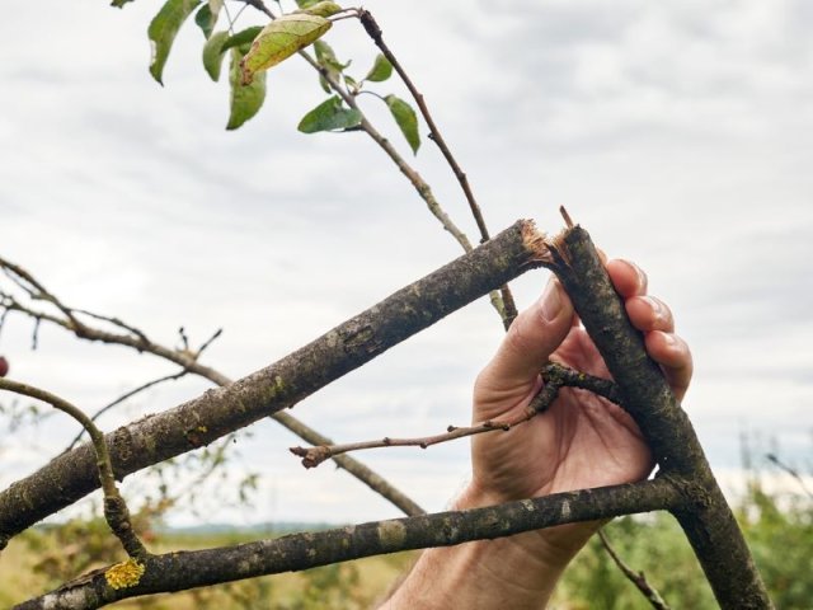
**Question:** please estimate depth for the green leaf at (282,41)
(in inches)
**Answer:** ~26.3 in.

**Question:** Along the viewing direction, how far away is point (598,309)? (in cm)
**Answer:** ~73.2 cm.

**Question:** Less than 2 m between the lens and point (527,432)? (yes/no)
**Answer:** Yes.

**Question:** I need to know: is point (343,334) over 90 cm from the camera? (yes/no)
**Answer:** No.

